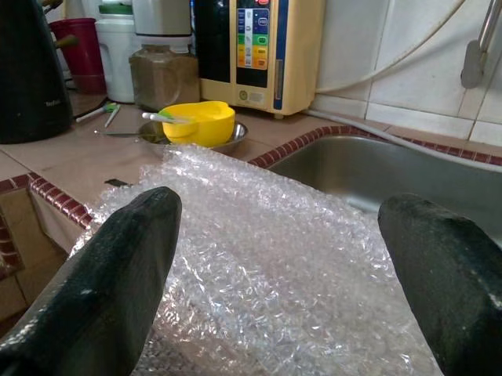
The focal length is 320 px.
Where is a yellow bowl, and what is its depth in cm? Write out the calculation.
Pixel: (209, 129)
Edge pixels: (162, 124), (234, 124)
Apparent size = 234 - 162 = 72 px
Physical size ≈ 10.2 cm
Distance from the camera = focal length * physical size / apparent size = 320 * 10.2 / 72 = 45.3 cm
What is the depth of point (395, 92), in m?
0.613
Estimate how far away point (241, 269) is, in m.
0.222
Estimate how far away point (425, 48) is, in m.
0.559
